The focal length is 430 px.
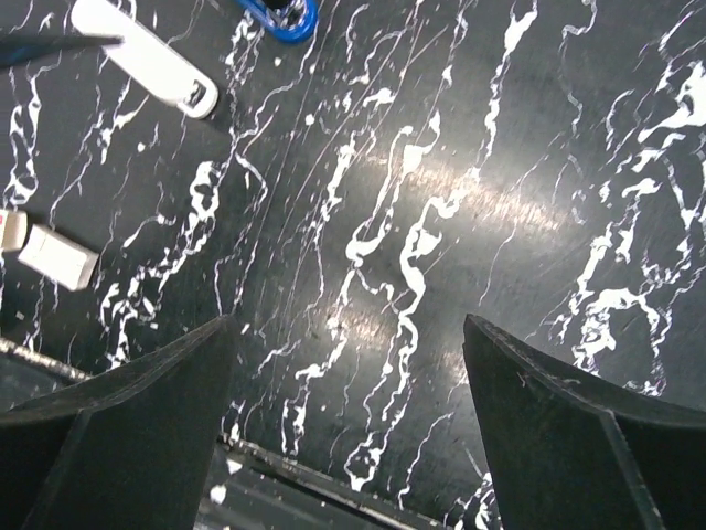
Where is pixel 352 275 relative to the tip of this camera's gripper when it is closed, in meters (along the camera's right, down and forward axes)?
(0.001, -0.015, 0.175)

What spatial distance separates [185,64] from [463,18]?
0.192 metres

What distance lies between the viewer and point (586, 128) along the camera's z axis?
29.3 centimetres

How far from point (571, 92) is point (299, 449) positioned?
0.331 meters

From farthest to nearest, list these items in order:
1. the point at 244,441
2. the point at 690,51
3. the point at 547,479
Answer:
1. the point at 244,441
2. the point at 690,51
3. the point at 547,479

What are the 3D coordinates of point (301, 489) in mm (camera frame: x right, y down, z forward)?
(-42, 179, 350)

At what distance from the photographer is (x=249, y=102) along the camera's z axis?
0.323m

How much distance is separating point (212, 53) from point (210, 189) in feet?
0.332

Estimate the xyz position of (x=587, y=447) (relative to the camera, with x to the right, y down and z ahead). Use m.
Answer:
(0.039, 0.030, 0.071)

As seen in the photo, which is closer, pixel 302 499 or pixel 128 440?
pixel 128 440

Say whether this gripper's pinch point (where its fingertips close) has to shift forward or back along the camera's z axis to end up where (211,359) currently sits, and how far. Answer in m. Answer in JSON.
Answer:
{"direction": "back", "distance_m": 0.027}

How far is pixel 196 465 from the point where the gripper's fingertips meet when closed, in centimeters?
6.3

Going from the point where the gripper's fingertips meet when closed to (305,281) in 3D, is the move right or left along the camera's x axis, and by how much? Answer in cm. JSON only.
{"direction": "left", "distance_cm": 3.5}

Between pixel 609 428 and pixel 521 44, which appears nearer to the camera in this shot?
pixel 609 428

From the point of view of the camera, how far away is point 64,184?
34.9 cm

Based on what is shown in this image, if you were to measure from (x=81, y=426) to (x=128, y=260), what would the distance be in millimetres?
317

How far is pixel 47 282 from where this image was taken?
1.178 feet

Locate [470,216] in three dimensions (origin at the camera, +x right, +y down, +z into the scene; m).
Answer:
(0.084, -0.037, 0.309)

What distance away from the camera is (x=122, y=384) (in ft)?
0.282

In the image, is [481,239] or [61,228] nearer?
[481,239]

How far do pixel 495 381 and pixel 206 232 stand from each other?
0.899 feet

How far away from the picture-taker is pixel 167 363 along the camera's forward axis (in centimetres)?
9.9

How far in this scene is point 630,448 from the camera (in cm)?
6.0

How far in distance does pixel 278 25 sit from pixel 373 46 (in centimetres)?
7.0

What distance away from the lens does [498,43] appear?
0.296m

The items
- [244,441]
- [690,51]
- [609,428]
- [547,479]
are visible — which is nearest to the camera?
[609,428]

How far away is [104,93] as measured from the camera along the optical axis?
0.337 m
